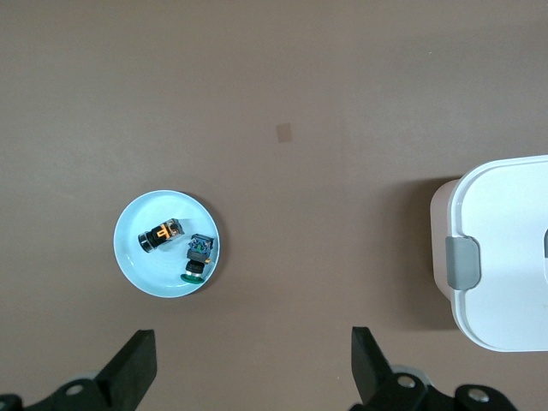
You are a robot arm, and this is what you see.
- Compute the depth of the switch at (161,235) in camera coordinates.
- ~53.5 cm
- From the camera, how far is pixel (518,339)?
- ~39.9 cm
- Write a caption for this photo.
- Two small components rest on a round plate near a lidded container, with dark gripper fingers in the foreground.
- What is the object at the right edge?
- It is a white container with a lid and a gray latch.
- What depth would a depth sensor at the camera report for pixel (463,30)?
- ~51.5 cm
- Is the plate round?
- Yes, the plate is round.
